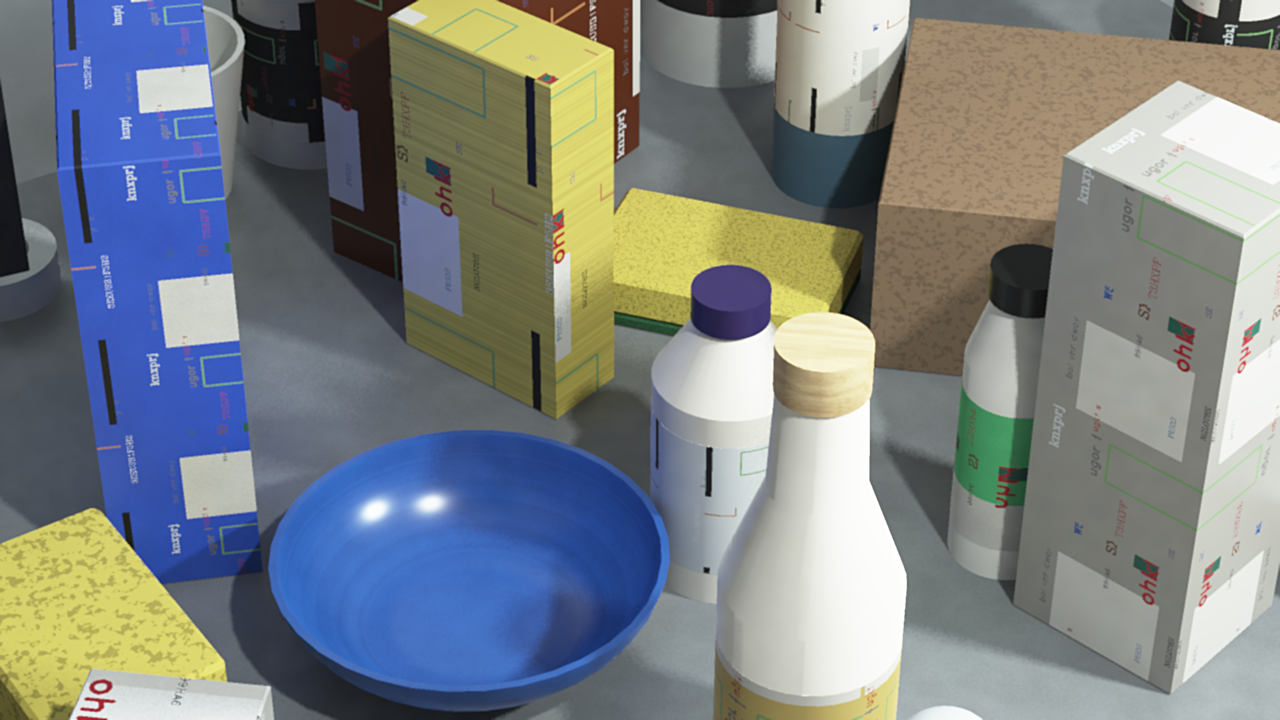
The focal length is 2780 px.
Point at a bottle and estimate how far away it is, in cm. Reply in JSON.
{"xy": [999, 414], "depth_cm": 104.6}
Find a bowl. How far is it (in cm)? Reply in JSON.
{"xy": [469, 568], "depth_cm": 109.1}
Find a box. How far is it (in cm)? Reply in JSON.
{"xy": [1160, 390], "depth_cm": 97.4}
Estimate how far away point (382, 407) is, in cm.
118.0
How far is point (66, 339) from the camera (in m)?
1.218
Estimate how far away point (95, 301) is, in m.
1.005
